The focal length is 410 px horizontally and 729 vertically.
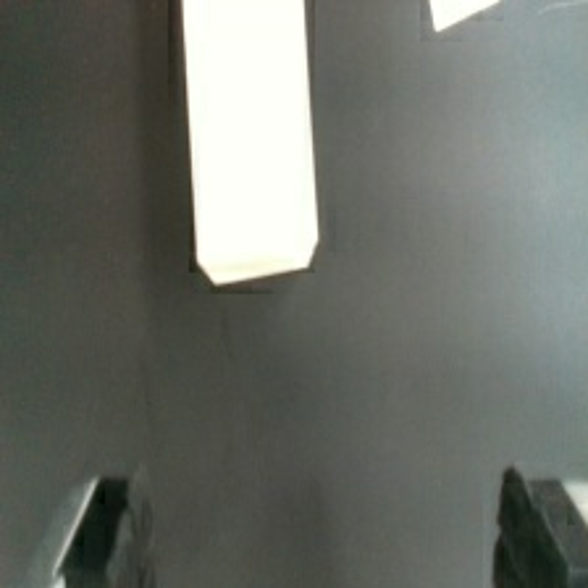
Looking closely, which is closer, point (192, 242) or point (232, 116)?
point (232, 116)

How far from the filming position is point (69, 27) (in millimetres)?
136

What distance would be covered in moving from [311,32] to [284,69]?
3.6 cm

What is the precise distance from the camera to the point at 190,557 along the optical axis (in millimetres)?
129

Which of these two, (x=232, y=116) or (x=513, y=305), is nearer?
(x=232, y=116)

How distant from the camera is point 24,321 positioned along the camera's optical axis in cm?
13.1

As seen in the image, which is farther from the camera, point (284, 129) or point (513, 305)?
point (513, 305)

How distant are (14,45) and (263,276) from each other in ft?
0.302

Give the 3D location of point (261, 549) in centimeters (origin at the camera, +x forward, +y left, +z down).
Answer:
(13.0, 1.2, 4.6)

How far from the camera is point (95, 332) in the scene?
0.432 feet

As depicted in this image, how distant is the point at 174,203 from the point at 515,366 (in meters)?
0.116

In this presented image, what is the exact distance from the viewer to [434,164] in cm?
14.0

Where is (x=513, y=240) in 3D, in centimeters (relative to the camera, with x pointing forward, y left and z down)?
(13.9, -7.2, -0.9)

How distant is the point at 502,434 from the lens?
136mm

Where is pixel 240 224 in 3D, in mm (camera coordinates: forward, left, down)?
(106, 15, -9)

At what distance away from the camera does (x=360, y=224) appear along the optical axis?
0.451ft

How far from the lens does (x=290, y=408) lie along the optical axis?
0.437ft

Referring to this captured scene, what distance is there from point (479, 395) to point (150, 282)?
10.9 centimetres

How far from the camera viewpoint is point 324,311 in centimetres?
13.5

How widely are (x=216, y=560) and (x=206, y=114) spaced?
3.01 inches

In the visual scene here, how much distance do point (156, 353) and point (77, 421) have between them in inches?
1.04
